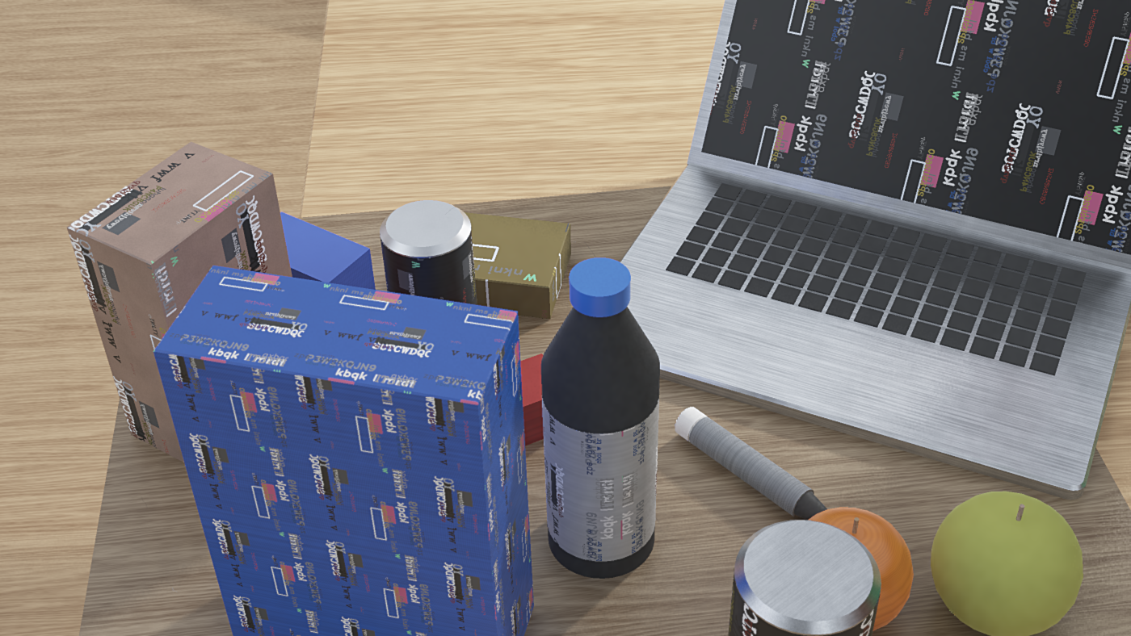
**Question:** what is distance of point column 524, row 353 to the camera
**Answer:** 94.3 centimeters

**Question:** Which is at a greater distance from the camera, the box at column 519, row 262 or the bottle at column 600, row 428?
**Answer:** the box

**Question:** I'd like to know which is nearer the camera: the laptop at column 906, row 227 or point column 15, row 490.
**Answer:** the laptop at column 906, row 227

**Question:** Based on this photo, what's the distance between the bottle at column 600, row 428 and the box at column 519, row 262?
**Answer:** 26.9 centimeters

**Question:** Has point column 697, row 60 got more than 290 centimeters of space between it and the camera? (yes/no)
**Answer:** no

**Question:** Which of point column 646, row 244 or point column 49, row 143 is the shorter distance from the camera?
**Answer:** point column 646, row 244

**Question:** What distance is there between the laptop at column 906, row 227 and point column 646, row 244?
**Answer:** 18.6 centimeters

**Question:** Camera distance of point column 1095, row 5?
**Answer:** 96.9 centimeters

